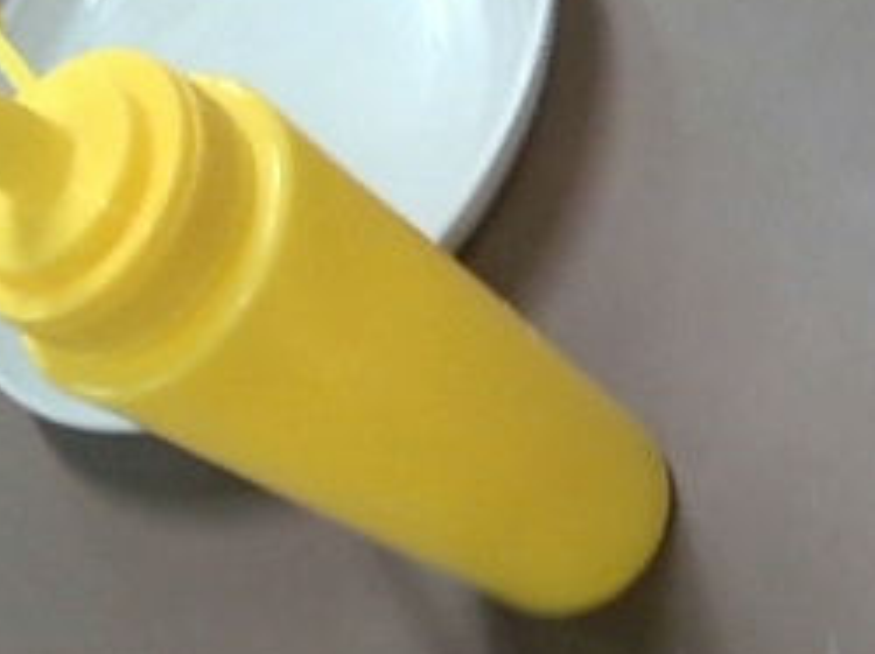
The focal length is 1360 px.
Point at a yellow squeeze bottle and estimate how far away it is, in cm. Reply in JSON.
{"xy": [190, 267], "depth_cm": 16.2}
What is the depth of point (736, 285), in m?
0.29
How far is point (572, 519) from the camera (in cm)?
24.4
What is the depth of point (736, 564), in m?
0.27
